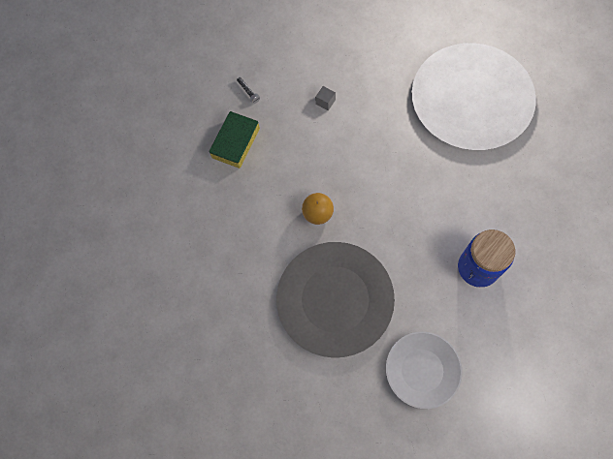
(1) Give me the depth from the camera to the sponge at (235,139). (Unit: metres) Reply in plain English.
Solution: Its depth is about 1.269 m.
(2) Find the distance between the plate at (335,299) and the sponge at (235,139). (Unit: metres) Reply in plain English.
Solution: It comes to 0.399 m.
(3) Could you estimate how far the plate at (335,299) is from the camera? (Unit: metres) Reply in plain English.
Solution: Depth: 1.176 m.
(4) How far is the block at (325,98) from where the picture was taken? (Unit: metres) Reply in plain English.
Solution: Somewhere near 1.291 m.
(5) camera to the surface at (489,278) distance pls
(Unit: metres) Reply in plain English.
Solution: Close to 1.101 m.
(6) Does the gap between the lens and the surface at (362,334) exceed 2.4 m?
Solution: Nope.
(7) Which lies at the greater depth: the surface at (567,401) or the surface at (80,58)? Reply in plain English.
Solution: The surface at (80,58) is further.
